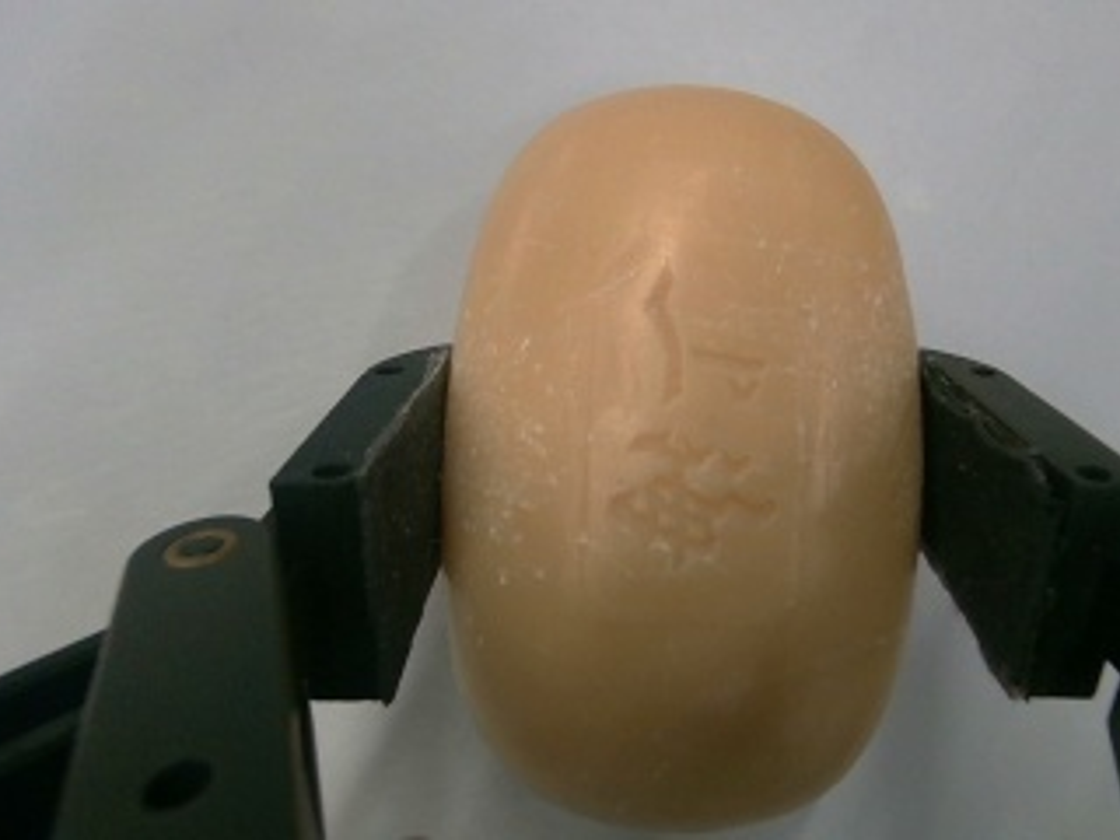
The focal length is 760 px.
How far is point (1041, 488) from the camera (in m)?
0.072
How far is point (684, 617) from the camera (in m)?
0.076
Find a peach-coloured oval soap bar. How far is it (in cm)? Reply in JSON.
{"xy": [684, 470], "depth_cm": 7.7}
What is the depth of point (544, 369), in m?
0.080
